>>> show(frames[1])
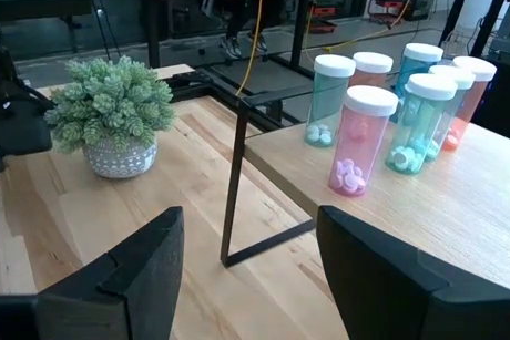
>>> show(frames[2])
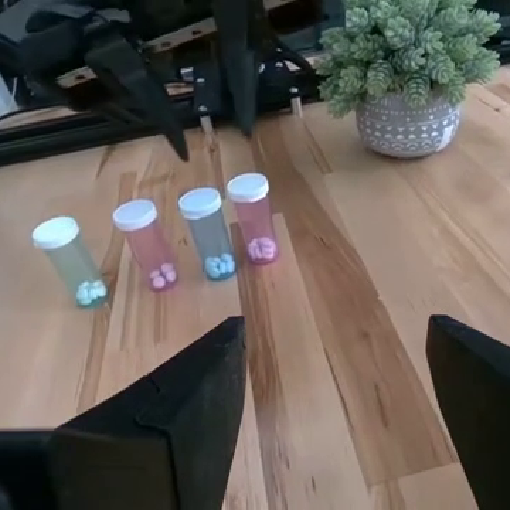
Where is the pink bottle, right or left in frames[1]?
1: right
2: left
1
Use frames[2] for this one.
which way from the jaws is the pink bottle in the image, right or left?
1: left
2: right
1
